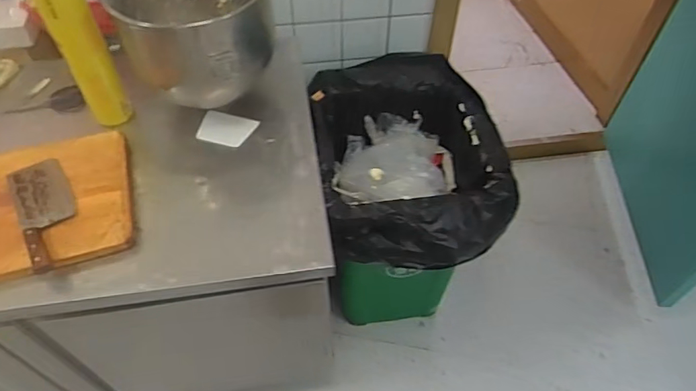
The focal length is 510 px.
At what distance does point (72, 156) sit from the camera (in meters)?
1.125

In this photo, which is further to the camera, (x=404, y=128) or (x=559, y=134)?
(x=559, y=134)

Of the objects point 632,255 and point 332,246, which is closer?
point 332,246

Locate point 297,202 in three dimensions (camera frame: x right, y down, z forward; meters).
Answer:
(-0.105, 0.015, 1.051)

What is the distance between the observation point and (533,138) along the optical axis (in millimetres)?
2183

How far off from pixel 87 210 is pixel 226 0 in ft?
1.996

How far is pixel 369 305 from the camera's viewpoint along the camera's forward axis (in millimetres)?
1689

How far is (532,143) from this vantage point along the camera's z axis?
7.103 ft

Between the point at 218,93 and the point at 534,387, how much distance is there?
119.3 centimetres

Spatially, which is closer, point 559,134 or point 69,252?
point 69,252

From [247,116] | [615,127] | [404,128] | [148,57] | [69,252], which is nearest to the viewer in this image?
[69,252]

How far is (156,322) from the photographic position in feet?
5.005

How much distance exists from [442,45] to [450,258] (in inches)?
30.74

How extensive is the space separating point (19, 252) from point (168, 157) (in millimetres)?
357

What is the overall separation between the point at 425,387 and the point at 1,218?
47.47 inches

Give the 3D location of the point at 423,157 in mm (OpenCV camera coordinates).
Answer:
(197, -99, 1327)

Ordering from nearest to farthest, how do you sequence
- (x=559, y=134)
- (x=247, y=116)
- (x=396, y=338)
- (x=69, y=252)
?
(x=69, y=252) < (x=247, y=116) < (x=396, y=338) < (x=559, y=134)

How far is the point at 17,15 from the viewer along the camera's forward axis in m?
1.326

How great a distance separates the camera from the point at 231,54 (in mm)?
1053

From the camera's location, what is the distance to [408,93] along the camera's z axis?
4.749 ft

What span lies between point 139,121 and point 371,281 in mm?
839

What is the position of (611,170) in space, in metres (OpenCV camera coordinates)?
(1.006, -0.094, 1.948)

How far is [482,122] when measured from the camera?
129.7 centimetres
